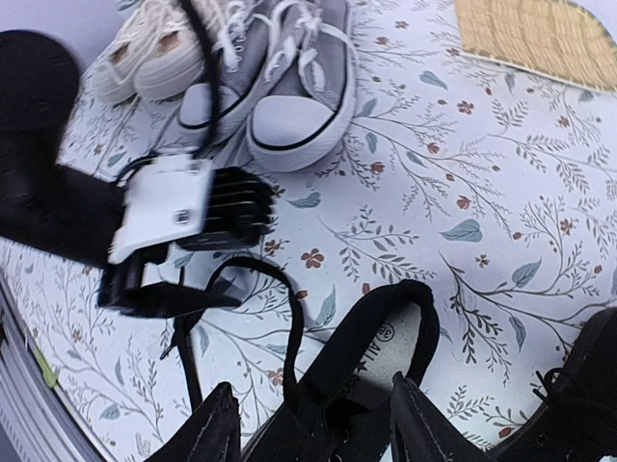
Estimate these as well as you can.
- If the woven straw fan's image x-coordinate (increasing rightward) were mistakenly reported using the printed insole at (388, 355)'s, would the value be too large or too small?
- Too small
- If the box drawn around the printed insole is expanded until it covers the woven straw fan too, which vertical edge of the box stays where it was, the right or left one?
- Left
